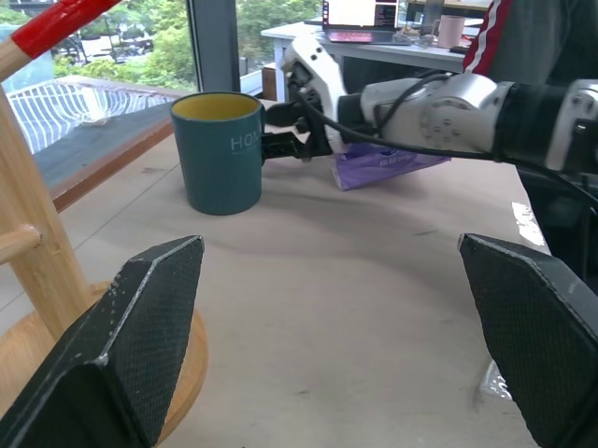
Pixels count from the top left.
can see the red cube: No
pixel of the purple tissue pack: (x=384, y=162)
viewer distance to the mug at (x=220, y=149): 0.305 metres
